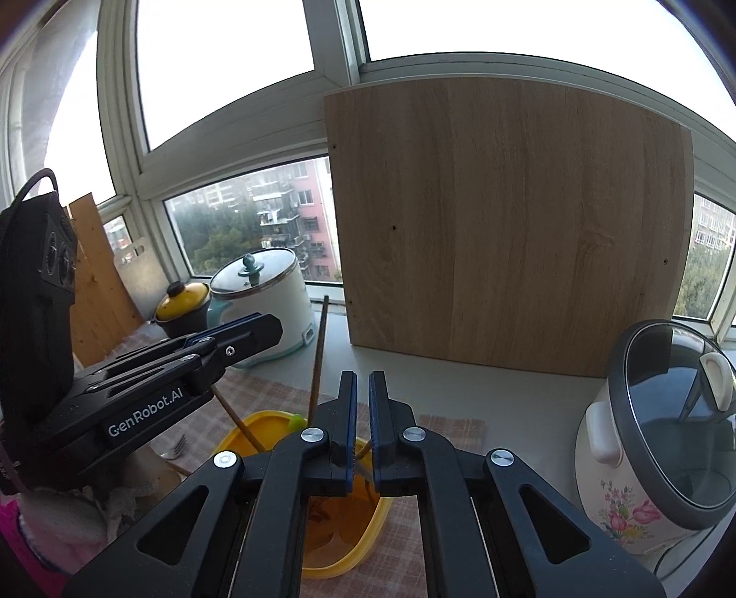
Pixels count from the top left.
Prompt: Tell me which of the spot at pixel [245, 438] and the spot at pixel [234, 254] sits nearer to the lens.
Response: The spot at pixel [245, 438].

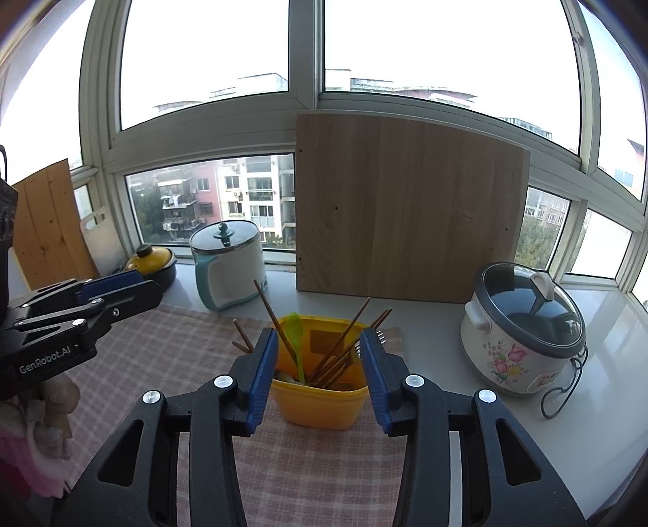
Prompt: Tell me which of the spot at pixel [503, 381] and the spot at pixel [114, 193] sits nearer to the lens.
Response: The spot at pixel [503, 381].

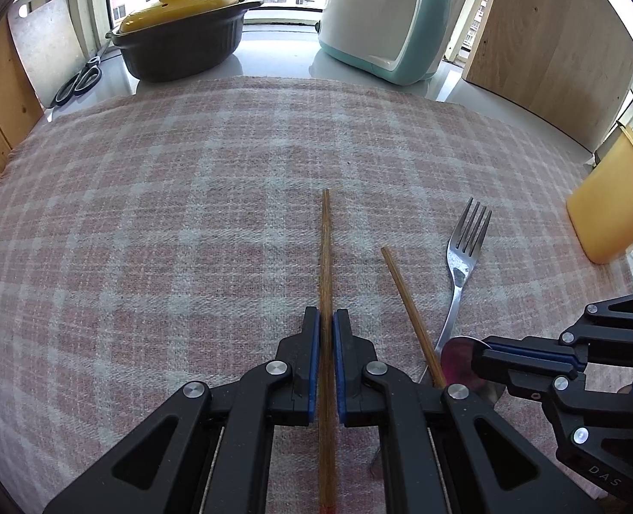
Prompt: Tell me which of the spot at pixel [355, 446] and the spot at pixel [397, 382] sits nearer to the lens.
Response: The spot at pixel [397, 382].

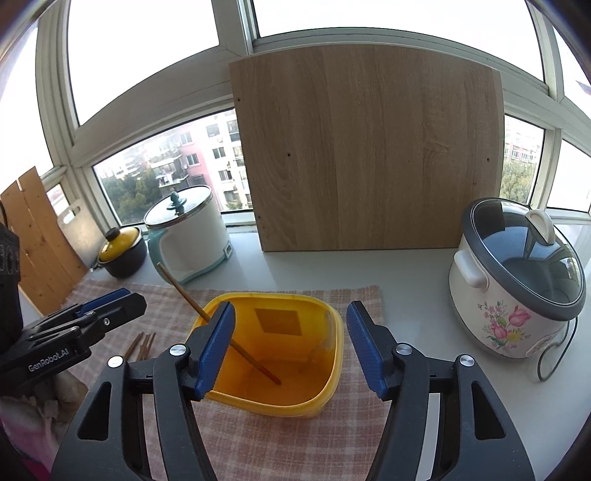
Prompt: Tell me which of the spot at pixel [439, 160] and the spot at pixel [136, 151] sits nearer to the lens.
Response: The spot at pixel [439, 160].

